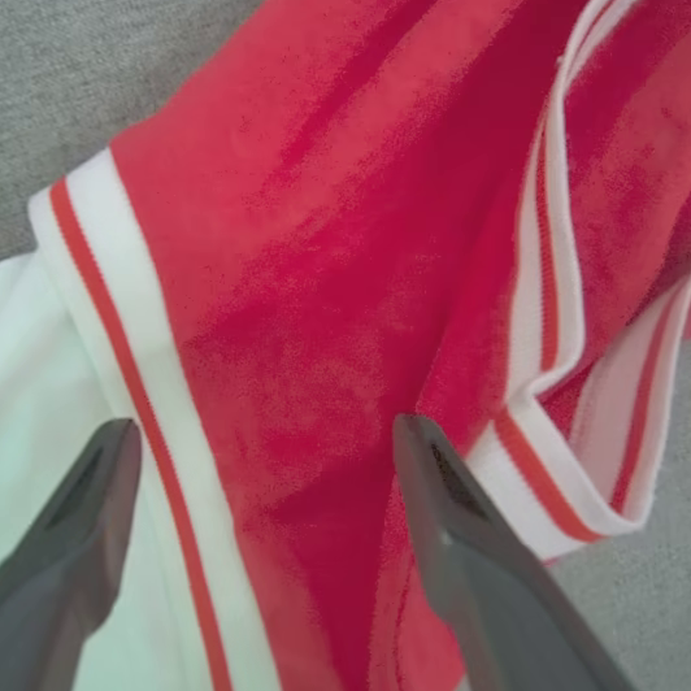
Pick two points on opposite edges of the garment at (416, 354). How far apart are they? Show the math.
True span: about 12.7 cm
Endpoints: (159, 112), (608, 535)
Span in the image = sqrt((608 - 159)^2 + (535 - 112)^2) = 617 px
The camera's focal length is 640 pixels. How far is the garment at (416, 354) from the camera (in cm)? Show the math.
Depth = focal length * true span / span in the image = 640 * 12.7 / 617 = 13.2 cm
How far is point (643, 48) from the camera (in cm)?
14.1
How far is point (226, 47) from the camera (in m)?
0.14
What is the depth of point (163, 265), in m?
0.14
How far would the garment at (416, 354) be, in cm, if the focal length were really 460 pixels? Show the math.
Depth = focal length * true span / span in the image = 460 * 12.7 / 617 = 9.5 cm
